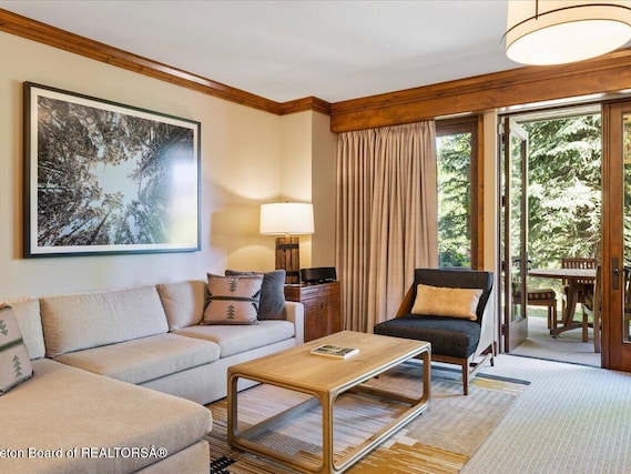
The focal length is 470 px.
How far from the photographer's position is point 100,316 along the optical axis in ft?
9.85

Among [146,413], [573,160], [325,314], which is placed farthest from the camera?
[573,160]

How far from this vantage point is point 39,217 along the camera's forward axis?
119 inches

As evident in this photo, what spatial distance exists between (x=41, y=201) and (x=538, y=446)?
3.33m

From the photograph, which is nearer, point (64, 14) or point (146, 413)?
point (146, 413)

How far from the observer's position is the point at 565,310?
5610 millimetres

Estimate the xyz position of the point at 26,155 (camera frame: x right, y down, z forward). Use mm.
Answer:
(-1861, -520, 2951)

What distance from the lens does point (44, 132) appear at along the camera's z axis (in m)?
3.04

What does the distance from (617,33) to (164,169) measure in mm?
3129

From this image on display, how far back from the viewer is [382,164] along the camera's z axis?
16.0ft

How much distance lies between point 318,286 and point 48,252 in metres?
2.34

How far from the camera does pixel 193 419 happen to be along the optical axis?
196 cm

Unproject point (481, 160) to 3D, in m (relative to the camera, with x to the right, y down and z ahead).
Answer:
(1.56, -0.72, 4.46)

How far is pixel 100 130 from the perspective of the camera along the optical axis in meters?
3.36

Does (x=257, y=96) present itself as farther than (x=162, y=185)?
Yes

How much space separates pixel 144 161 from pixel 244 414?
2078 mm

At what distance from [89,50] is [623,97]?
4.14 m

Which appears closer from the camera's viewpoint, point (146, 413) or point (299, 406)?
point (146, 413)

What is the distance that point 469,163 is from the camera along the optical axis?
4637 mm

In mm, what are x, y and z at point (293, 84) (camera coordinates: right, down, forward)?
(-208, -1416, 4355)

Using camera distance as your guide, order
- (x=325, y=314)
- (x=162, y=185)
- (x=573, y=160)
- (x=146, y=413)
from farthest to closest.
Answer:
(x=573, y=160) → (x=325, y=314) → (x=162, y=185) → (x=146, y=413)

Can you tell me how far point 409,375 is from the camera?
3.82 meters

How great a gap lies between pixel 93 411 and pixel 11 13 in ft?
8.28
